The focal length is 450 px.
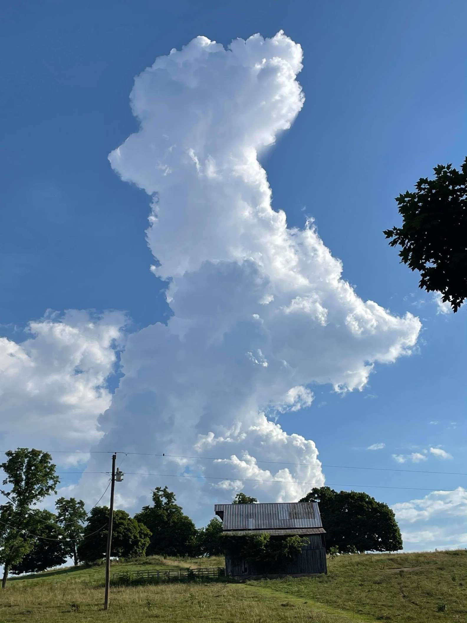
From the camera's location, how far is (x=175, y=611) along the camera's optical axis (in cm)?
3012

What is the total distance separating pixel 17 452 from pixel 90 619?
2572cm

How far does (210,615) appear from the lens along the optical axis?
28.0 metres

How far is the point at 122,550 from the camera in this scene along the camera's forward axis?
71.0 metres

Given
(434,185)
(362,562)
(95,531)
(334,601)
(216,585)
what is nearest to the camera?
(434,185)

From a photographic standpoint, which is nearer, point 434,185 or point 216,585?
point 434,185

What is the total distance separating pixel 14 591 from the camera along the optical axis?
42062mm

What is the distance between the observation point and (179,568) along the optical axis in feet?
180

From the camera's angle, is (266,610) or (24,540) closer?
(266,610)

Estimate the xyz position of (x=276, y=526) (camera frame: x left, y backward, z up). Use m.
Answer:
(-5.17, -54.72, -25.86)

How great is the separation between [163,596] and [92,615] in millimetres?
8133

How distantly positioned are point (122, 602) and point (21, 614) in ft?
23.0

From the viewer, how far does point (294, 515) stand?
56.7 meters

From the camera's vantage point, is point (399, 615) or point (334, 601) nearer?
point (399, 615)

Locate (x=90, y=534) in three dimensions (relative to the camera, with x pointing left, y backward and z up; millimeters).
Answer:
(22370, -70875, -34786)

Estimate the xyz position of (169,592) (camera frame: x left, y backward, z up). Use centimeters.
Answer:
(548, -3884, -2403)

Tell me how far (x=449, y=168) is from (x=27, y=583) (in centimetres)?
5620

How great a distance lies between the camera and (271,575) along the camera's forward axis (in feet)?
164

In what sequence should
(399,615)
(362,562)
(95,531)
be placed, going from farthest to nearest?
(95,531) > (362,562) > (399,615)

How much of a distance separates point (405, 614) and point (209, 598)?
1558cm

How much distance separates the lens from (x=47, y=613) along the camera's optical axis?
31.2m

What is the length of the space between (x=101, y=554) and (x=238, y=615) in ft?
161

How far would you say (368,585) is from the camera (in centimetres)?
3978
